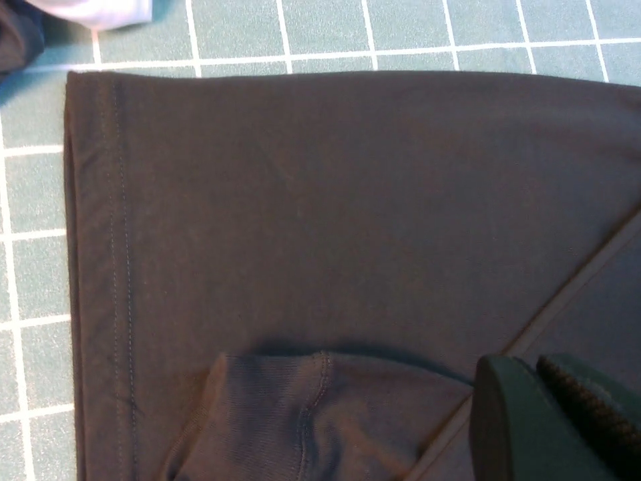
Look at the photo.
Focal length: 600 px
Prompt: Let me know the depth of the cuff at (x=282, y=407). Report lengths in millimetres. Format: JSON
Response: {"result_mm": 280}

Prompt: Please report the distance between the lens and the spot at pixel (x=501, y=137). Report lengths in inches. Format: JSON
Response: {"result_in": 13.1}

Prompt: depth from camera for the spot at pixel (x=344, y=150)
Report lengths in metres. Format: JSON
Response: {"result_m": 0.312}

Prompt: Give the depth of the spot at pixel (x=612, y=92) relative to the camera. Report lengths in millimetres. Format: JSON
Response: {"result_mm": 350}

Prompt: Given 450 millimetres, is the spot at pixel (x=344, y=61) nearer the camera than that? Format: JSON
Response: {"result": true}

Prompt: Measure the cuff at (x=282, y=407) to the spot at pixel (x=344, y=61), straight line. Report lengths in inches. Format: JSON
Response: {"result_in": 7.2}

